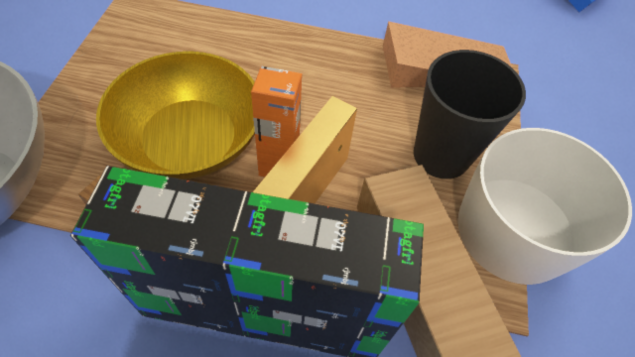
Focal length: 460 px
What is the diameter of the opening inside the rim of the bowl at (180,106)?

13.8 cm.

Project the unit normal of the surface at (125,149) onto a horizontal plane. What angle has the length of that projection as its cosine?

38 degrees.

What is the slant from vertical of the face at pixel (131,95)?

33 degrees.

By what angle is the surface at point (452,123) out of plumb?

7 degrees.

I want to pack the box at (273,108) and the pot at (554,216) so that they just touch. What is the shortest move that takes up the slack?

14.8 cm.

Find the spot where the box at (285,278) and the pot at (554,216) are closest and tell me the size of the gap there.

8.7 cm.

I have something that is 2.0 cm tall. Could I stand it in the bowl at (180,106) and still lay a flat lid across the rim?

Yes.

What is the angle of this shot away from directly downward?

33 degrees.

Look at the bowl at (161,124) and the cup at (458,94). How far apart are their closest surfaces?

14.1 cm.

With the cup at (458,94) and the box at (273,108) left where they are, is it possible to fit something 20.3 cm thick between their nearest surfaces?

No.

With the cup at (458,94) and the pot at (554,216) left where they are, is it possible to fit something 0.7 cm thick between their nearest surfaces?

No.

